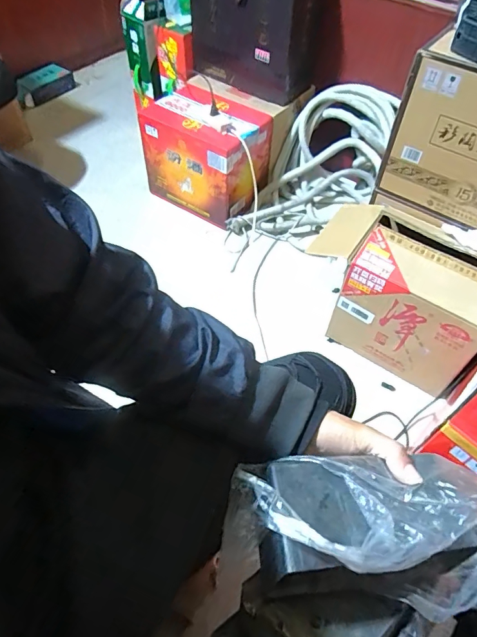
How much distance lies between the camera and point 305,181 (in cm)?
139.3

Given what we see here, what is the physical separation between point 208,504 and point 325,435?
14.3cm

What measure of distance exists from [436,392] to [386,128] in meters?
0.81

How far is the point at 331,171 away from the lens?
1.40m

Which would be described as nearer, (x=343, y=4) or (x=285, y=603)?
(x=285, y=603)

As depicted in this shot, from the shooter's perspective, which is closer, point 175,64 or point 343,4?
point 343,4

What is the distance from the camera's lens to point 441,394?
0.99 metres

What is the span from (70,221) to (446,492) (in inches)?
15.62

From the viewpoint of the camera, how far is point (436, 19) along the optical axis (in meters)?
1.01

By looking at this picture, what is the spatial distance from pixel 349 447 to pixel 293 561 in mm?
121

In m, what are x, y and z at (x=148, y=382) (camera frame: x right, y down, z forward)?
(-0.084, 0.059, 0.409)

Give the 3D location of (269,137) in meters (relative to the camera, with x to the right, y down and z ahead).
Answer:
(0.099, -0.571, 1.292)

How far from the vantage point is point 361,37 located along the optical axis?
1.16 m

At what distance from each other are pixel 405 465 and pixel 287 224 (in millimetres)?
1035

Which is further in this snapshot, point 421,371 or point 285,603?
point 421,371

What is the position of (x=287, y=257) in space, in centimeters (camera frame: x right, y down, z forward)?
(16.0, -19.8, 132.5)

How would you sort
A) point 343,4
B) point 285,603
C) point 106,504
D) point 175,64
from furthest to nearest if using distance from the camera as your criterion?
point 175,64
point 343,4
point 106,504
point 285,603

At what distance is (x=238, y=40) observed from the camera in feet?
3.97

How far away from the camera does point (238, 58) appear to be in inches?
49.08

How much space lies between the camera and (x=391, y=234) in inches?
35.15

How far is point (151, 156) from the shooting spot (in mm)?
1307

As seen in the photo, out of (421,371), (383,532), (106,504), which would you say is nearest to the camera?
(383,532)

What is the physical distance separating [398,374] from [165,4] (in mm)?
1279
